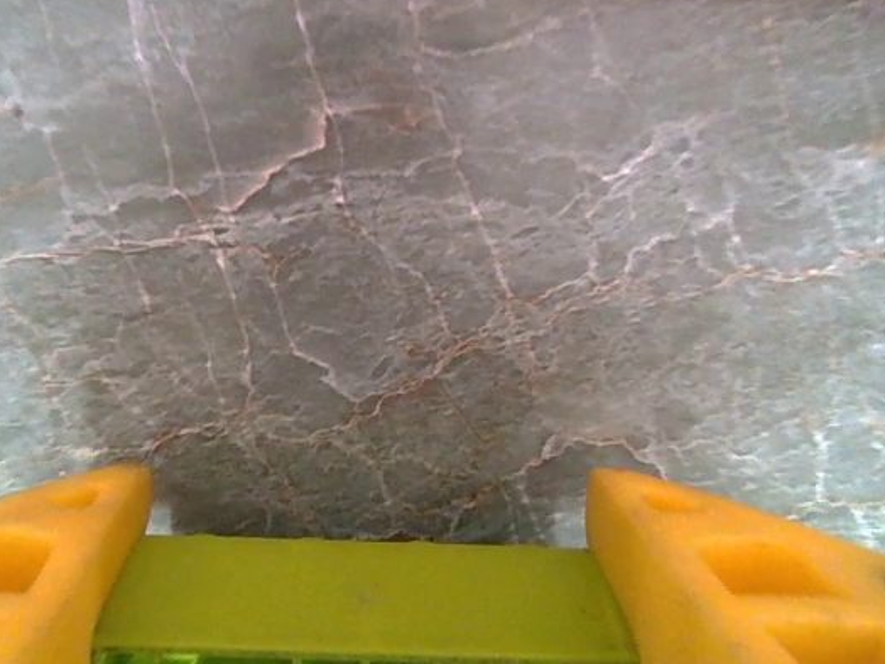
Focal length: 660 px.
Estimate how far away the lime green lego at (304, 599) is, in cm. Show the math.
Actual size ≈ 6.2 cm
Edges: (108, 599), (613, 599)
Size in the image = 613 - 108 = 505 px
Distance from the camera = focal length · actual size / size in the image = 660 · 6.2 / 505 = 8.1 cm
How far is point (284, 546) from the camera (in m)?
0.09
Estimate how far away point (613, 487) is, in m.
0.09
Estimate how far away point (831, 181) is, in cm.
9.2
